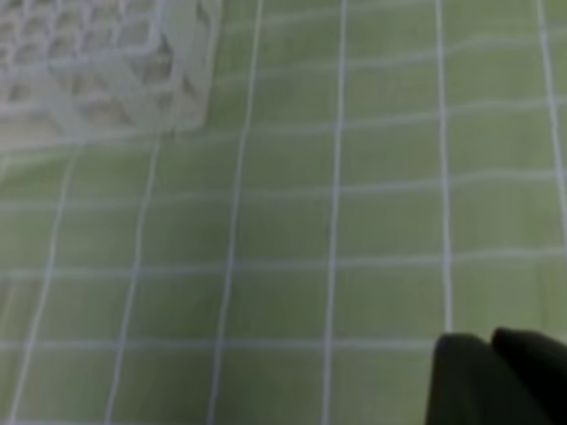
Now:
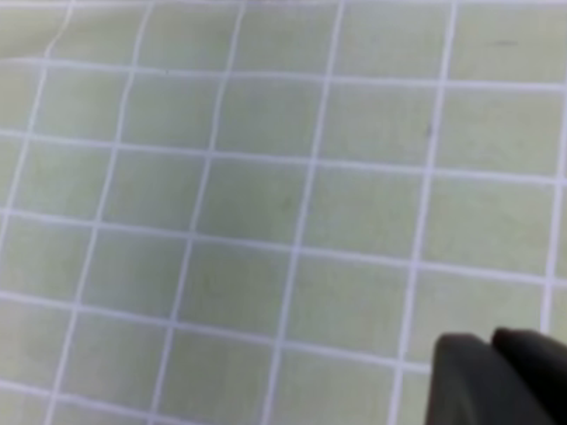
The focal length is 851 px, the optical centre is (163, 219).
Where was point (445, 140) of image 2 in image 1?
[343, 235]
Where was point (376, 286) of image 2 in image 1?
[296, 368]
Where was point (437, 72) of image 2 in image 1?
[330, 181]
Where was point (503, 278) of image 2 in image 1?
[408, 347]
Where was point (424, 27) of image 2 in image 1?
[315, 147]
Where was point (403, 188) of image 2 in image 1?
[311, 279]
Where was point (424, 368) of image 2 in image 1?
out of view
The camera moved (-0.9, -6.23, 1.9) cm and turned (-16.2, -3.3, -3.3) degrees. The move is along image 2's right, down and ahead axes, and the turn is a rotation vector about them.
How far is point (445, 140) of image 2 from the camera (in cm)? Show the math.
Same point in image 1: (343, 235)
Lens distortion: small
Without the rotation = (343, 235) rotated by (16.2, 3.3, 3.3) degrees = (408, 0)
Shift in y = 0 - 140 = -140 px
Pixels from centre = 0 - 219 = -219 px
Depth = (focal length · move down - pixels from centre · move ahead) / shift = (851 · (-6.23) - (-219) · 1.9) / (-140) = (-5301.73 - (-416.1)) / (-140) = -4885.63 / (-140) = 34.9 cm
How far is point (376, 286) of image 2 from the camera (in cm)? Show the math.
Same point in image 1: (296, 368)
Lens distortion: small
Without the rotation = (296, 368) rotated by (16.2, 3.3, 3.3) degrees = (343, 135)
Shift in y = 135 - 286 = -151 px
Pixels from centre = 135 - 219 = -84 px
Depth = (focal length · move down - pixels from centre · move ahead) / shift = (851 · (-6.23) - (-84) · 1.9) / (-151) = (-5301.73 - (-159.6)) / (-151) = -5142.13 / (-151) = 34.1 cm
